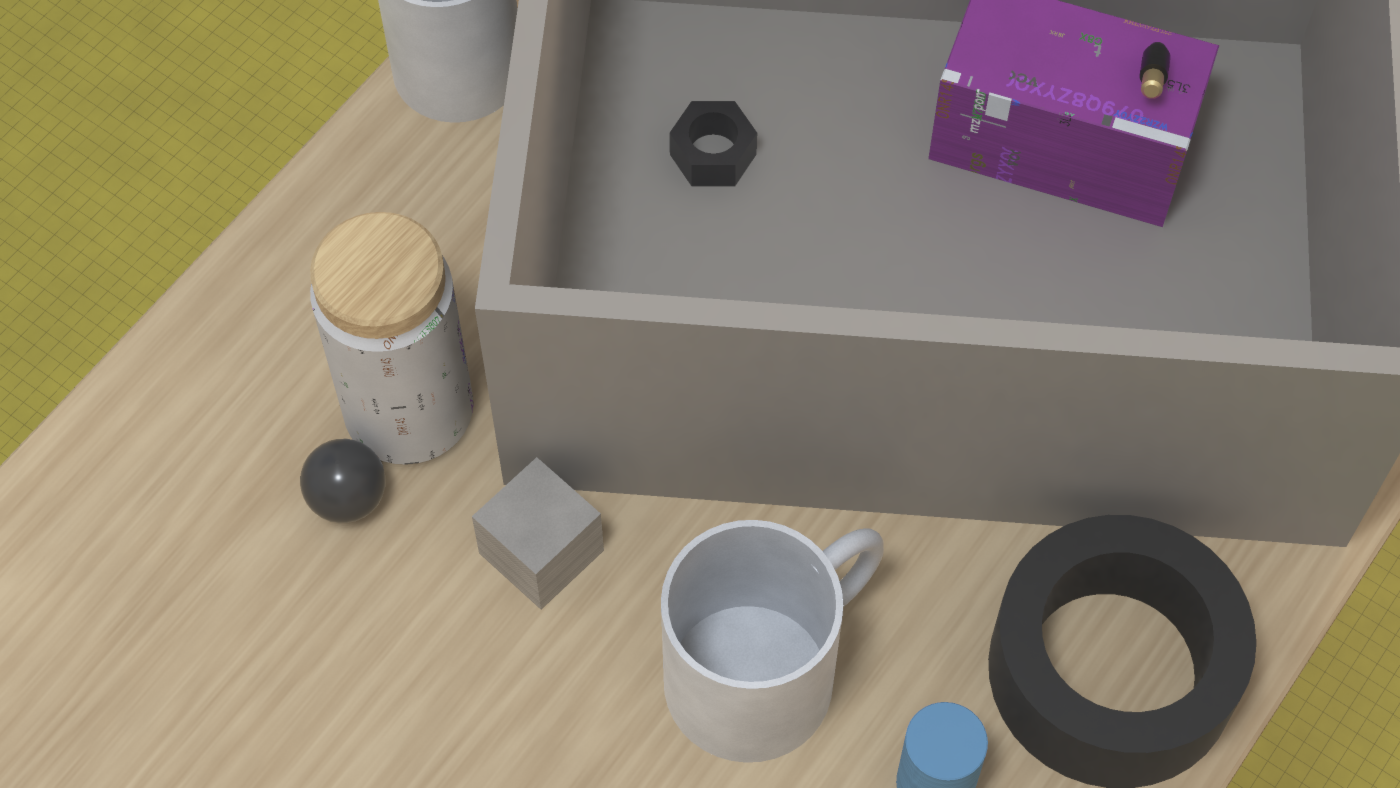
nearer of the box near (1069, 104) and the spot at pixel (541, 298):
the spot at pixel (541, 298)
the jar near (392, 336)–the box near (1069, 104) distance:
35.3 centimeters
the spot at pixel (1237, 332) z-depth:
120.6 centimeters
